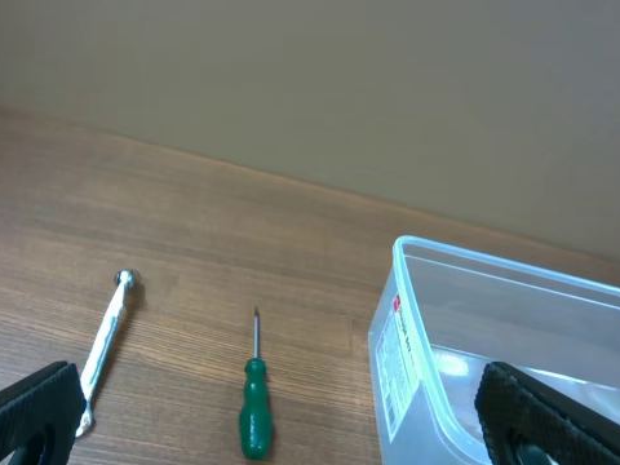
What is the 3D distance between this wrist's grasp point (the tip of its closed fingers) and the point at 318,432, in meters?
0.209

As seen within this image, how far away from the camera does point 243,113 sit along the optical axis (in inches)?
22.46

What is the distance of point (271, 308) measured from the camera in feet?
1.211

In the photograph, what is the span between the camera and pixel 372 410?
1.004 feet

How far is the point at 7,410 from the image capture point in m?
0.068

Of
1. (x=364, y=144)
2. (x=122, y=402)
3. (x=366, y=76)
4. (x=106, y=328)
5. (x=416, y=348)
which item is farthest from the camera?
(x=364, y=144)

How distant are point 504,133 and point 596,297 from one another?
0.954 feet

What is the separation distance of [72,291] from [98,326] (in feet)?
0.146

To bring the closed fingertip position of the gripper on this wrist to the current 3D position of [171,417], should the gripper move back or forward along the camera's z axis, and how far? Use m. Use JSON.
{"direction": "forward", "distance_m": 0.162}

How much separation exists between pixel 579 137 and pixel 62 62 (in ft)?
2.290

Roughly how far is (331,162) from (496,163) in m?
0.230

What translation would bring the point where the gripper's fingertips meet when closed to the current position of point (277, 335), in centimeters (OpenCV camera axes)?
(-2.1, 5.0, 24.8)

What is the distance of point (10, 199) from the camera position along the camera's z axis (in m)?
0.394

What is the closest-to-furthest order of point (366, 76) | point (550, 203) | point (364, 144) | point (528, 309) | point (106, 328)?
point (106, 328)
point (528, 309)
point (366, 76)
point (364, 144)
point (550, 203)

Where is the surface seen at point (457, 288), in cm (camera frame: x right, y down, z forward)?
(12.1, 4.6, 35.1)

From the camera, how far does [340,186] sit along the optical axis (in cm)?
62.3

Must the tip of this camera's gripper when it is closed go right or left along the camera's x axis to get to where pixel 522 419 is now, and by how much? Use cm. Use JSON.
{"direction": "right", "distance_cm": 4.7}

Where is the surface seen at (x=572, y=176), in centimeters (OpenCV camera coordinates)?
(36.8, -7.9, 60.6)

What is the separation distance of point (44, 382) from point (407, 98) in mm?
552

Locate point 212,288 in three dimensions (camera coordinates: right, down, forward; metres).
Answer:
(-0.087, 0.050, 0.369)

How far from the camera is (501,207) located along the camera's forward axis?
63.4cm

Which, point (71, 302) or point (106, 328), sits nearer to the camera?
point (106, 328)

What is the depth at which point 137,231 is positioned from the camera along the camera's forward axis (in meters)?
0.409

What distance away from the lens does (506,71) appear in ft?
1.767

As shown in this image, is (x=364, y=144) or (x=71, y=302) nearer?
(x=71, y=302)

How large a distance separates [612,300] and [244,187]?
1.324ft

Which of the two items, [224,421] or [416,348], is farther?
[224,421]
